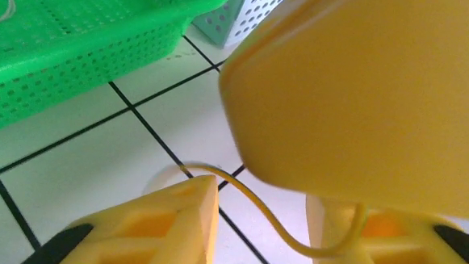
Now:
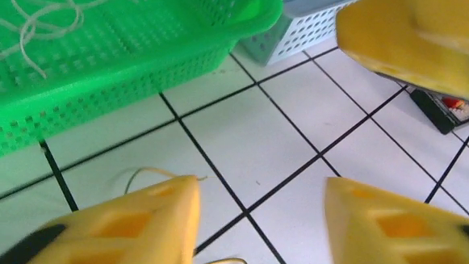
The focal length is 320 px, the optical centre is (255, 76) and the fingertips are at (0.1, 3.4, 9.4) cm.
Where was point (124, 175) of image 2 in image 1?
[74, 171]
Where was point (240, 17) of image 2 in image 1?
out of view
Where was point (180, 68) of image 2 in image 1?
[128, 51]
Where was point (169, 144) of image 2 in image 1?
[122, 135]
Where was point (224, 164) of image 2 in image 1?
[185, 151]
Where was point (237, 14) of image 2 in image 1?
out of view
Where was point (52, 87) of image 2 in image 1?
out of view
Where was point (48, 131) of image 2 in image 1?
out of view
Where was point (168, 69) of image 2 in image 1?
[114, 51]
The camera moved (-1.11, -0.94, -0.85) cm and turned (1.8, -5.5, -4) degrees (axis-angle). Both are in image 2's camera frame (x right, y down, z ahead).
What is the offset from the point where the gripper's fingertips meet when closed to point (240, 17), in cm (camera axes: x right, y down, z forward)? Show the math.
Same point in image 1: out of view, so can't triangulate
Depth ≈ 32.6 cm
Right of the camera = (x - centre x) * depth / focal length = (240 - 255) * 32.6 / 320 = -1.5 cm
Down from the camera = (y - centre y) * depth / focal length = (17 - 76) * 32.6 / 320 = -6.0 cm
Offset = (right, down, depth) - fingertips = (-1.5, -6.0, 32.6) - (0.1, 3.4, 9.4) = (-1.6, -9.4, 23.2) cm
Would closing now pinch that exact spot? no
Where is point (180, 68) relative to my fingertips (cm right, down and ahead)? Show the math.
Same point in image 1: (128, 51)
Lens distortion: small
With the camera's turn undone = (128, 51) rotated by (-1.8, 5.5, 4) degrees = (164, 54)
Disparity in x = 164 - 180 = -16 px
Pixels from centre = 164 - 255 = -91 px
Depth = (focal length * move right - pixels from centre * move ahead) / disparity = (320 * (-1.11) - (-91) * (-0.85)) / (-16) = (-355.2 - 77.35) / (-16) = -432.55 / (-16) = 27.0 cm
Right of the camera = (x - centre x) * depth / focal length = (180 - 255) * 27.0 / 320 = -6.3 cm
Down from the camera = (y - centre y) * depth / focal length = (68 - 76) * 27.0 / 320 = -0.7 cm
Offset = (right, down, depth) - fingertips = (-6.3, -0.7, 27.0) - (0.1, 3.4, 9.4) = (-6.4, -4.1, 17.6) cm
Would closing now pinch that exact spot? no
